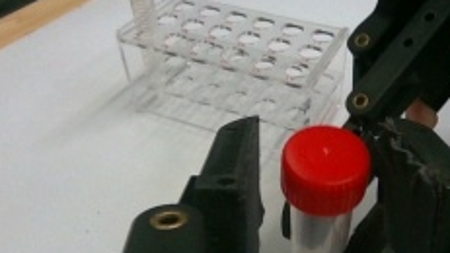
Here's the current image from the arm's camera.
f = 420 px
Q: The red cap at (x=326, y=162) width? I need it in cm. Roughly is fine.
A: around 2 centimeters
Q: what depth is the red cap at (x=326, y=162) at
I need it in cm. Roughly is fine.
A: around 10 centimeters
